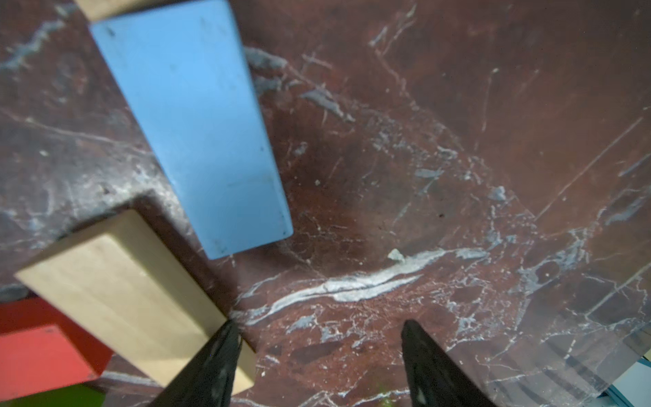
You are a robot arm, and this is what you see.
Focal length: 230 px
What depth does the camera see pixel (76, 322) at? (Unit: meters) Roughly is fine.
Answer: Roughly 0.07 meters from the viewpoint.
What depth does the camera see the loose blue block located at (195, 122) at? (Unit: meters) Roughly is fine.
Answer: Roughly 0.06 meters from the viewpoint.
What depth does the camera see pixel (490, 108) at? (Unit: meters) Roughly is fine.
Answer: Roughly 0.09 meters from the viewpoint.
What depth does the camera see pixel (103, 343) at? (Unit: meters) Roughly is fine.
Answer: Roughly 0.09 meters from the viewpoint.
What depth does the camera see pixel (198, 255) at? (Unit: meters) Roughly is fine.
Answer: Roughly 0.09 meters from the viewpoint.
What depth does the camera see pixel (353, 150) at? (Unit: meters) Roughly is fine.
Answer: Roughly 0.09 meters from the viewpoint.
